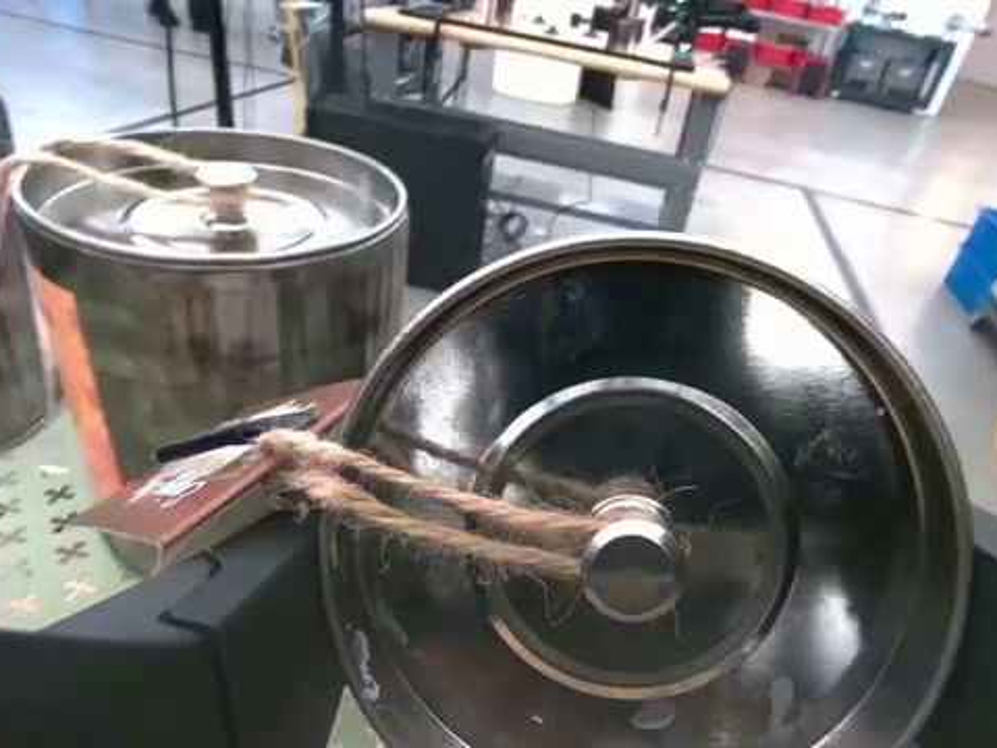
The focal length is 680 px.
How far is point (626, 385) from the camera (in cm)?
8.4
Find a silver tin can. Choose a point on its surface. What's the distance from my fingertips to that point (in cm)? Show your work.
Where the fingertips would meet: at (602, 497), depth: about 10.9 cm
Silver tin can: at (221, 300), depth: about 11.7 cm
Forward = object depth - fingertip depth = 11.7 - 10.9 = 0.8 cm
Right of the fingertips: about -6.6 cm
Down from the fingertips: about -3.3 cm
Distance = sqrt(forward^2 + right^2 + down^2) = sqrt(0.8^2 + (-6.6)^2 + (-3.3)^2) = 7.4 cm
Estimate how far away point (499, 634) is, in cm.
8.4
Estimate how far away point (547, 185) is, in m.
2.82
